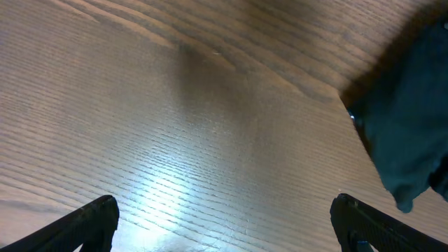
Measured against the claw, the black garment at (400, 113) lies right.
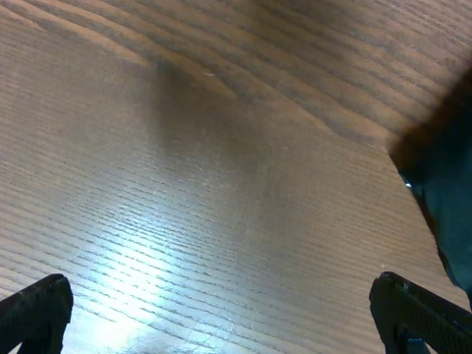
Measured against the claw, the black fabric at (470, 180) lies right.
